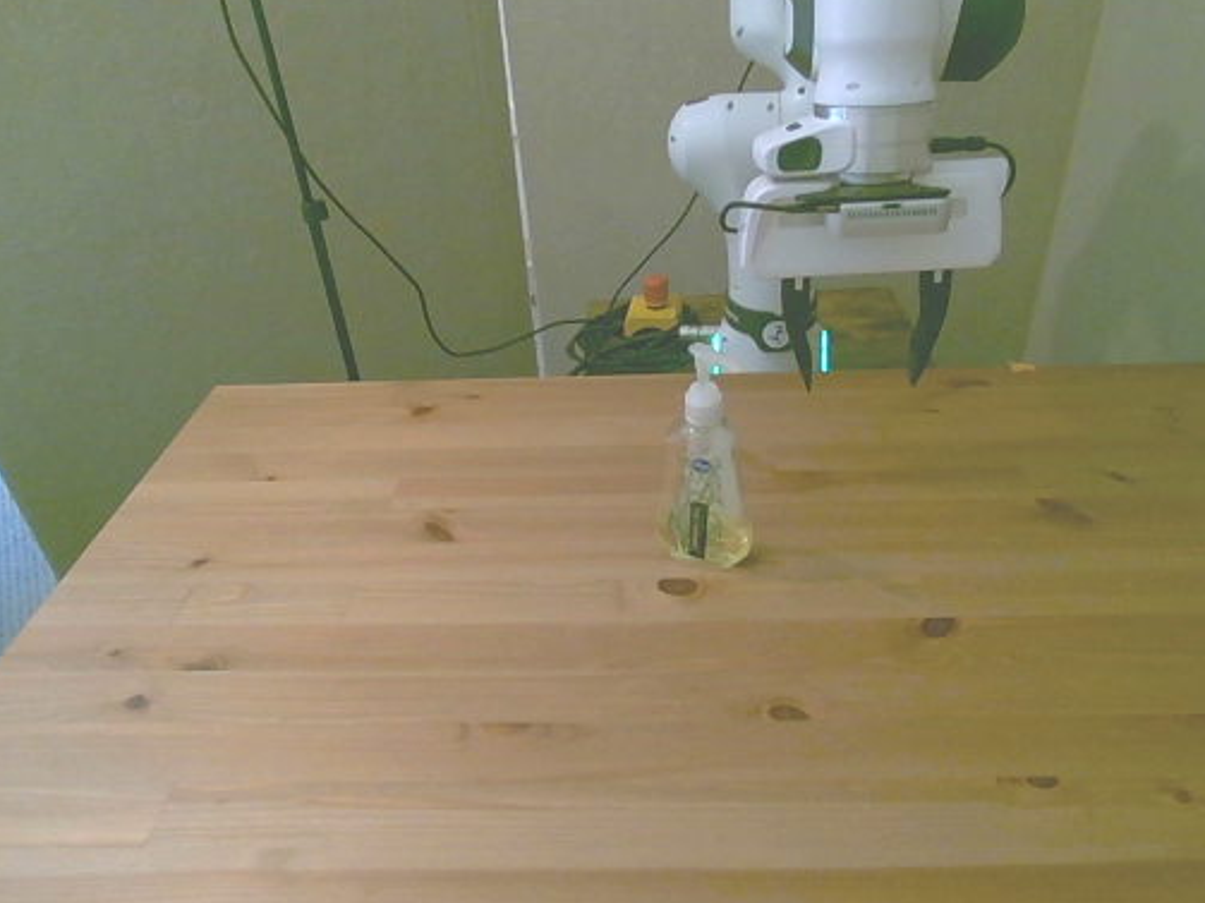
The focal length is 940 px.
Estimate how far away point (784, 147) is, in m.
0.669
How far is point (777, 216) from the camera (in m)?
0.699
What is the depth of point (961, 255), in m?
0.710
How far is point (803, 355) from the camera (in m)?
0.754
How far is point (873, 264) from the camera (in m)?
0.714
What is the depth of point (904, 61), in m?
0.631
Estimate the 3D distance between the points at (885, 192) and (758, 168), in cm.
9.2
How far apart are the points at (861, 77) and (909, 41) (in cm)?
3.6
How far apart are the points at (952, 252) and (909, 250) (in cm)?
3.3
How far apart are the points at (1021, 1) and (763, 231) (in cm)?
25.7
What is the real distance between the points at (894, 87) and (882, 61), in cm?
1.9
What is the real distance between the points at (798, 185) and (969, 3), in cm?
18.5
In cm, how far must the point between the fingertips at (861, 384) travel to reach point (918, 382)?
4.5
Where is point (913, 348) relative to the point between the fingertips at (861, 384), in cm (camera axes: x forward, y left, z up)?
-1.5, -3.9, 2.8
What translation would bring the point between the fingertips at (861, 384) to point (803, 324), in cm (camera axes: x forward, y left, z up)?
-3.4, 5.3, 4.5
